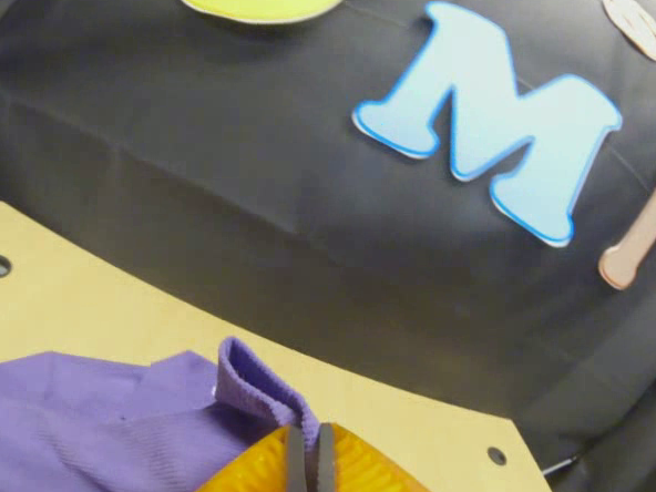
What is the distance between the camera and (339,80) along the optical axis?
1.466 feet

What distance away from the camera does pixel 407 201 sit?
0.486m

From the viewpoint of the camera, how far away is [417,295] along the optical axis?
542mm

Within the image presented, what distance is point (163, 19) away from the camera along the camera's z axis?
427 mm

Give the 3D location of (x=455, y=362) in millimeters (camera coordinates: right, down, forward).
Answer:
(241, 242, 595)

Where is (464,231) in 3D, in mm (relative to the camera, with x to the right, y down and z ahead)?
(204, -27, 500)

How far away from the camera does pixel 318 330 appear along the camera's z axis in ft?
1.864

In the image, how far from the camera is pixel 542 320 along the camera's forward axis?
56.1cm

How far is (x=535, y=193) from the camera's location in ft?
1.574

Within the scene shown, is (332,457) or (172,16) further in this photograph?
(172,16)

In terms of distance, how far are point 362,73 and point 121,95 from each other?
38.1cm

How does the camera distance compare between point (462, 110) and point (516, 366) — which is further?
point (516, 366)

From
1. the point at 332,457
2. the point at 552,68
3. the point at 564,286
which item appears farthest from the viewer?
the point at 564,286

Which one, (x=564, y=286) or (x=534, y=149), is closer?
(x=534, y=149)

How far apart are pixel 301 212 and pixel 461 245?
0.244 meters

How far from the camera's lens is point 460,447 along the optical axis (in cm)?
49.7

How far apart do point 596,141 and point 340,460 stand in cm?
64.0

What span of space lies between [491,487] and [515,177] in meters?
0.569

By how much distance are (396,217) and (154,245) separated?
0.375 meters

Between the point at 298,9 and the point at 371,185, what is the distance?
0.340m

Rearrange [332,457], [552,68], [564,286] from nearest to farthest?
1. [332,457]
2. [552,68]
3. [564,286]

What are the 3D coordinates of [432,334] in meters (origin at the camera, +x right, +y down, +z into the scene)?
(0.181, 0.169, 0.570)

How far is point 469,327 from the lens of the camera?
1.854ft
